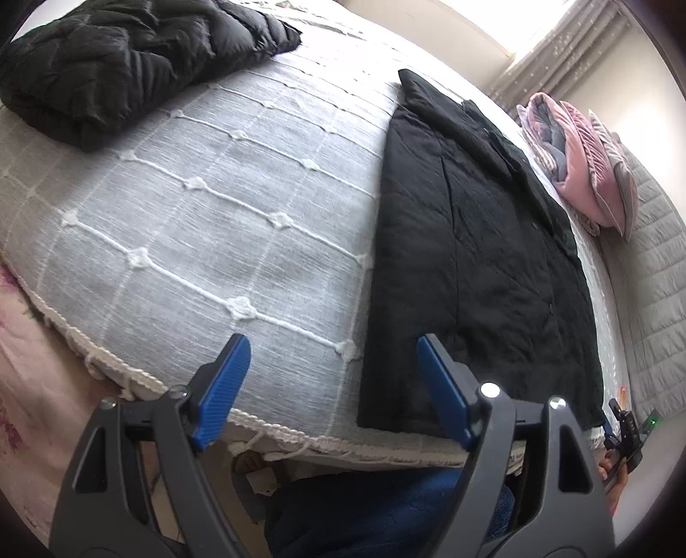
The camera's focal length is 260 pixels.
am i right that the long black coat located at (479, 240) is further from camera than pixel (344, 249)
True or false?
True.
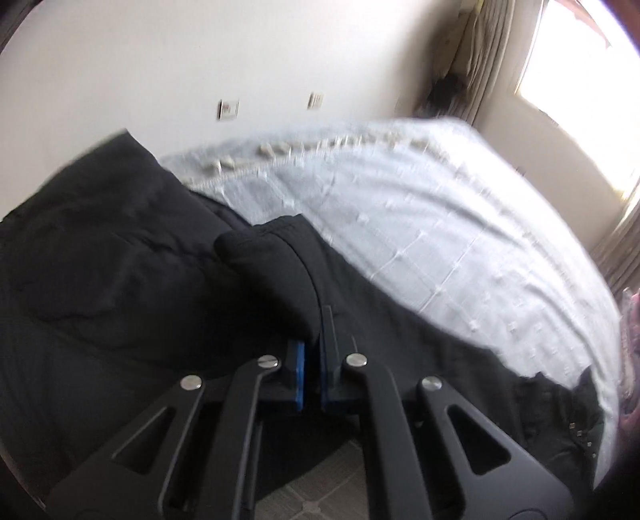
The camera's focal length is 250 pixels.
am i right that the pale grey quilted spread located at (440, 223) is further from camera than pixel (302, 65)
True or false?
False.
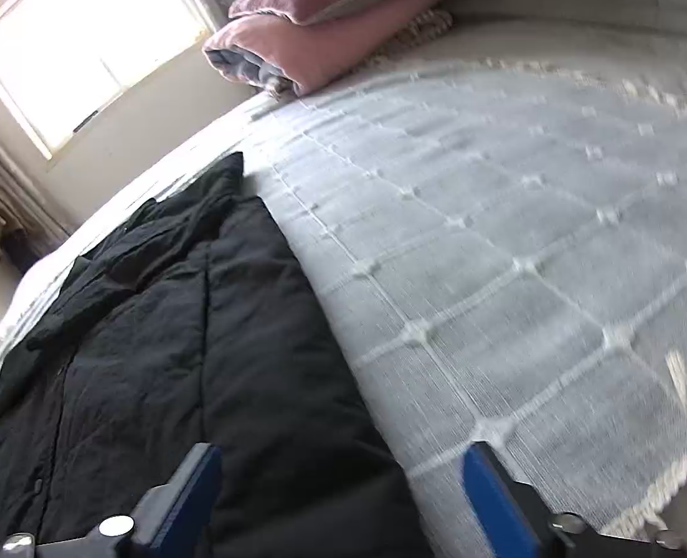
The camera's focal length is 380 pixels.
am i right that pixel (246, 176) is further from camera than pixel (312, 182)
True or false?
True.
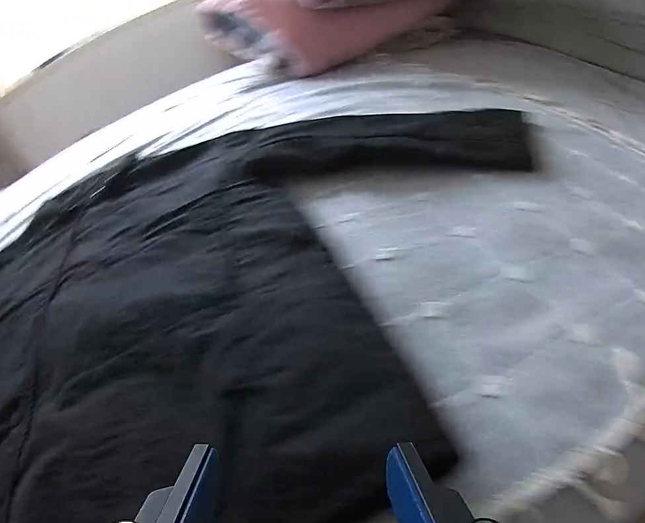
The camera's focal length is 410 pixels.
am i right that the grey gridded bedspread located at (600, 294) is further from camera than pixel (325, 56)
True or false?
False.
